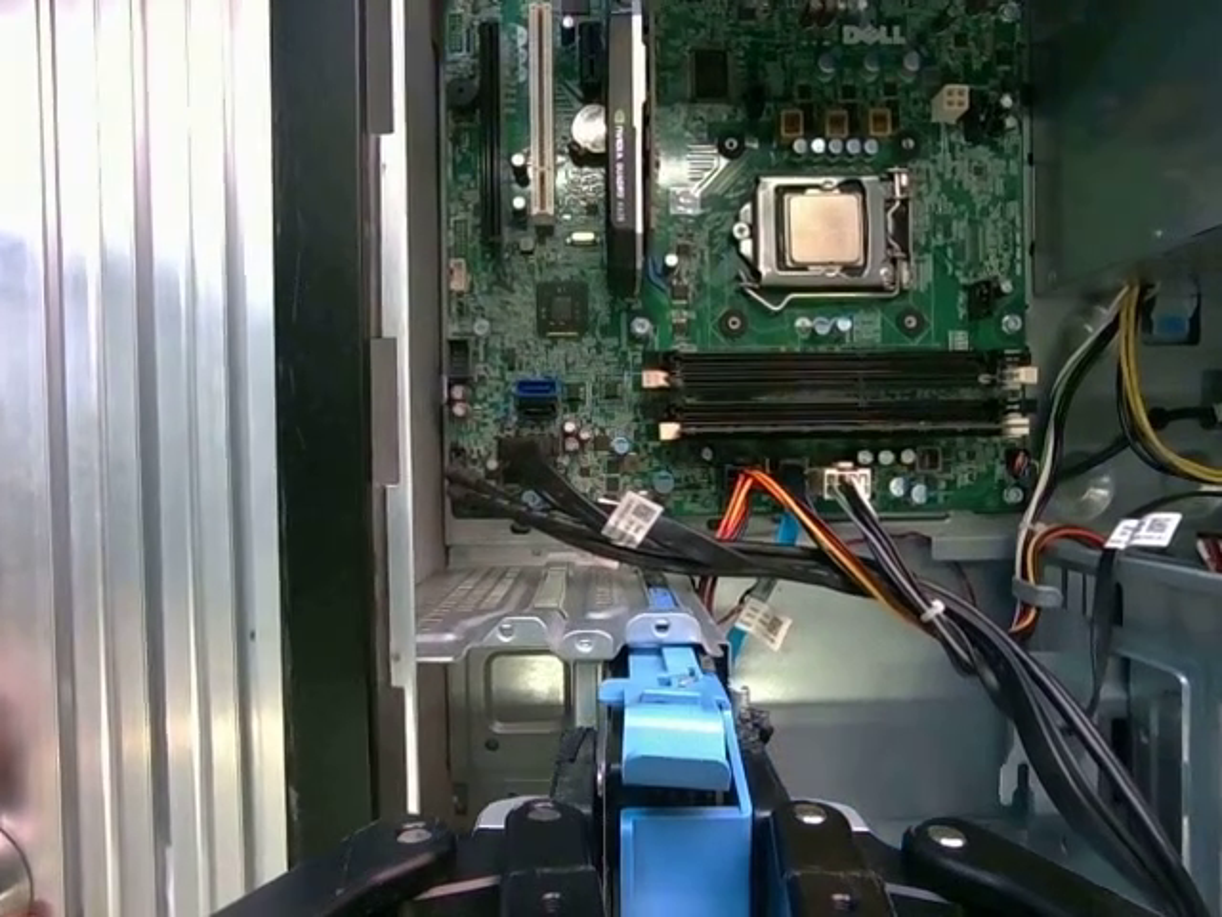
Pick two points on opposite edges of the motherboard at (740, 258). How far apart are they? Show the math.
Actual size: about 24.2 cm
Edges: (447, 258), (1024, 258)
Apparent size = 1024 - 447 = 577 px
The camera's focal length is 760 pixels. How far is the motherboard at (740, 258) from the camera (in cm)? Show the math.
Depth = focal length * actual size / apparent size = 760 * 24.2 / 577 = 31.9 cm
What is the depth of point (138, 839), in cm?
33.3
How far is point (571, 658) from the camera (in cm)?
17.5
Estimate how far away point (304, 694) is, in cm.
15.7
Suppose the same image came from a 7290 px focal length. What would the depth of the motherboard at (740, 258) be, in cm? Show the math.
Depth = focal length * actual size / apparent size = 7290 * 24.2 / 577 = 305.8 cm
